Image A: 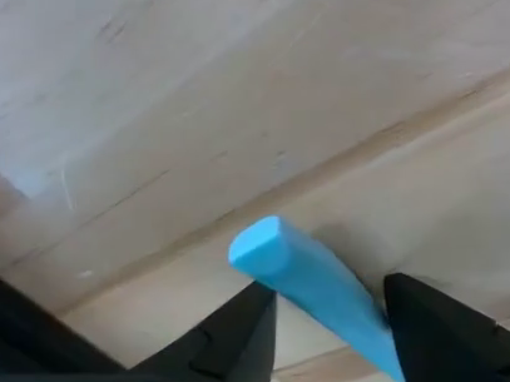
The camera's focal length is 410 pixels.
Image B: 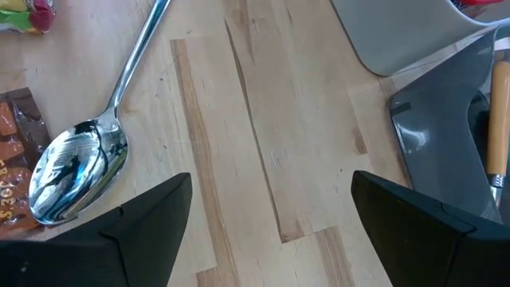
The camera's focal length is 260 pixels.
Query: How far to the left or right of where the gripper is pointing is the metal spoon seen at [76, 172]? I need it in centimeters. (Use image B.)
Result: left: 10.1 cm
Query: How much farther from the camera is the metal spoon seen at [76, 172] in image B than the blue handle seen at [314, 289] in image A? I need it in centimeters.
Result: 4.3 cm
